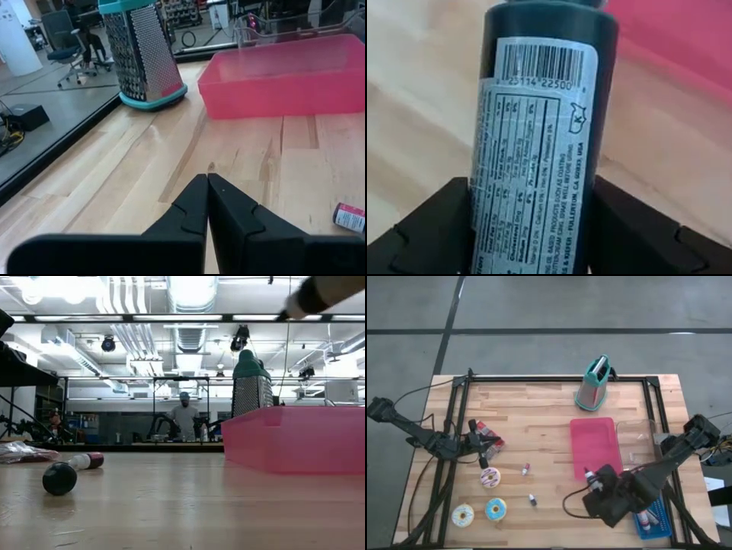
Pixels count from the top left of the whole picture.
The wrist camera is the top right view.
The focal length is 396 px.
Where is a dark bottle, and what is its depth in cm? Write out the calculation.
Pixel: (541, 146)
Opposite edges: (477, 120), (602, 132)
Size in pixels = sqrt((602 - 477)^2 + (132 - 120)^2) = 126 px
Actual size: about 2.9 cm
Depth = focal length * actual size / size in pixels = 396 * 2.9 / 126 = 9.1 cm
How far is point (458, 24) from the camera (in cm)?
28.9
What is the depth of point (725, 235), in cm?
24.9
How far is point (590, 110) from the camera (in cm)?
8.6
